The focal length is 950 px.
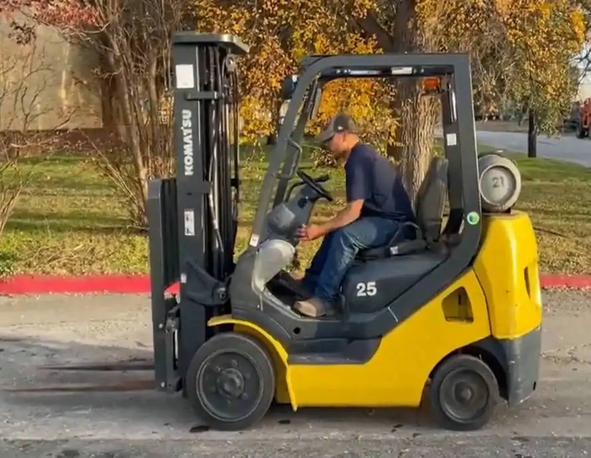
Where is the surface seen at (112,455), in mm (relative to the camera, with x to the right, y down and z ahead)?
(-1095, 1357, 5691)

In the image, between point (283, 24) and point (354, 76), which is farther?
point (283, 24)

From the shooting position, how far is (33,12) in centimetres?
1158

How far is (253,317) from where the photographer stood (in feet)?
19.6

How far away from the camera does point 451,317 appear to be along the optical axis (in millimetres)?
5906

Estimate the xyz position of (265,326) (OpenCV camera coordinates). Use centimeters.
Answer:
(-19, 61, 596)

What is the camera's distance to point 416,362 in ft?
19.2

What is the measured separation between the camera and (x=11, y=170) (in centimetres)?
1223

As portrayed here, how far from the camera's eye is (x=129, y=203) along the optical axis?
45.2ft

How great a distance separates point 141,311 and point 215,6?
487 cm

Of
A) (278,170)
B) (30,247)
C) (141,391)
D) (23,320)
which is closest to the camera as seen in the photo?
(278,170)

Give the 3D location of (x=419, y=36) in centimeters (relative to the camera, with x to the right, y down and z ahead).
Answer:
(167, -259, 1284)

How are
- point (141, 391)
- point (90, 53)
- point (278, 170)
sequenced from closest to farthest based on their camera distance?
1. point (278, 170)
2. point (141, 391)
3. point (90, 53)

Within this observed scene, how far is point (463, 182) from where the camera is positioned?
5785mm

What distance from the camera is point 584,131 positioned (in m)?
46.7

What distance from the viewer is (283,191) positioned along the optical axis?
628cm

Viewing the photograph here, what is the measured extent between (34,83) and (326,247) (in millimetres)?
8731

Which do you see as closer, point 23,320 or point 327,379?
point 327,379

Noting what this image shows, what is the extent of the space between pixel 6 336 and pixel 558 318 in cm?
520

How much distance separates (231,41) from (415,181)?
706cm

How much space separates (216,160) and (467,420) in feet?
7.63

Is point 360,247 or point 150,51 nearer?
point 360,247

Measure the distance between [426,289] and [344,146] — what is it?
1054mm
